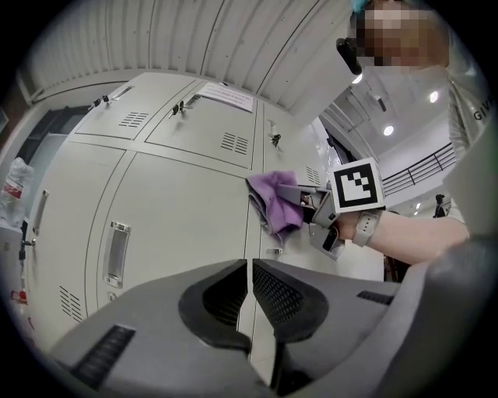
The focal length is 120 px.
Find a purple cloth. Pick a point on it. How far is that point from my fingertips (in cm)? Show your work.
Where the fingertips would meet: at (257, 253), depth ≈ 11.0 cm
Purple cloth: at (281, 216), depth ≈ 23.4 cm
Ahead = object depth - fingertip depth = 23.4 - 11.0 = 12.4 cm
Right of the fingertips ≈ 5.7 cm
Down from the fingertips ≈ -1.8 cm
Straight-line distance = sqrt(ahead^2 + right^2 + down^2) = sqrt(12.4^2 + 5.7^2 + (-1.8)^2) = 13.8 cm
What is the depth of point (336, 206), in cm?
13.6
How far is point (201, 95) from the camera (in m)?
0.319
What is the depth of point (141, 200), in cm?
16.4
